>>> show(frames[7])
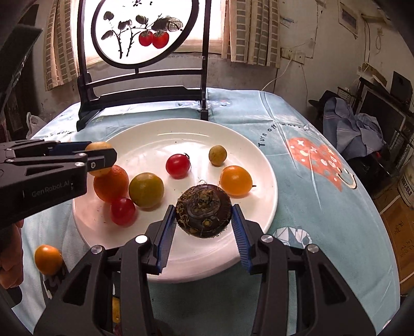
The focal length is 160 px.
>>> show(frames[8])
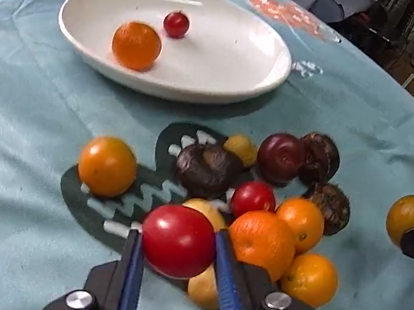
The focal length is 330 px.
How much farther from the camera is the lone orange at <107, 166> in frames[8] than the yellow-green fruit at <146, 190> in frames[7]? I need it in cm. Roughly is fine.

4 centimeters.

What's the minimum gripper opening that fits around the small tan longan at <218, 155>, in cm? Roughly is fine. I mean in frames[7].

Roughly 3 centimeters.

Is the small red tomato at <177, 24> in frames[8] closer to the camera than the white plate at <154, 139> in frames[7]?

No.

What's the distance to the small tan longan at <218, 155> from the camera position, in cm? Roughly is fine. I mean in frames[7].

Roughly 22 centimeters.

